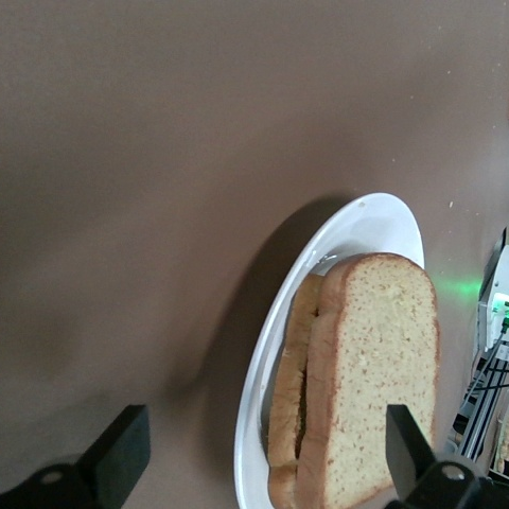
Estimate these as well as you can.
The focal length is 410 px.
Should the gripper move down or up in the image to stay away from the plate at column 376, row 223?
=> down
is the claw on the right of the bread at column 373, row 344? Reply YES or NO.
=> NO
Does the claw lie to the left of the plate at column 376, row 223 here? Reply YES or NO.
=> YES
vertically in the picture, does the plate at column 376, row 223 go down or up to reach the bread?
=> down
